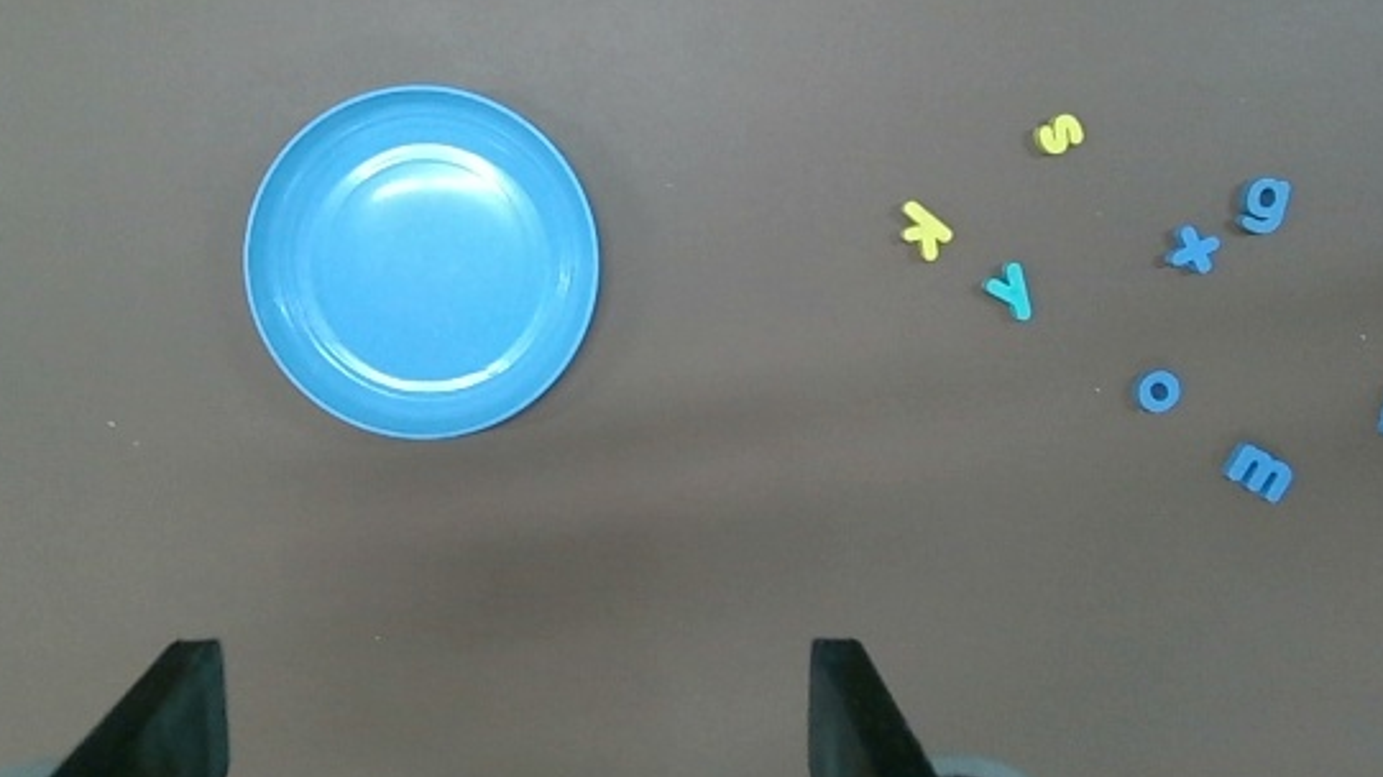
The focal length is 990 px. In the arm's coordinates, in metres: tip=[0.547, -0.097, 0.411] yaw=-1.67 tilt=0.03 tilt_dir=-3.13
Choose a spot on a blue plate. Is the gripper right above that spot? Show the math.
Blue plate: at (423, 259)
Spot straight below the gripper: (563, 315)
Error right in the image ~ -0.081 m
Error up in the image ~ 0.032 m
Image right, in the arm's axes = (cos(yaw), sin(yaw)) = (cos(-1.67), sin(-1.67)) = (-0.099, -0.995)
Image up, in the arm's axes = (-sin(yaw), cos(yaw)) = (0.995, -0.099)
Move = error right * image right + error up * image up = -0.081 * (-0.099, -0.995) + 0.032 * (0.995, -0.099) = (0.040, 0.077) m
Target = tip + move = (0.547, -0.097) + (0.040, 0.077) = (0.587, -0.020) m
Length of the move = sqrt(0.040**2 + 0.077**2) = 0.087 m
Lined up (within 0.02 m)? 0.087 >= 0.02, so no
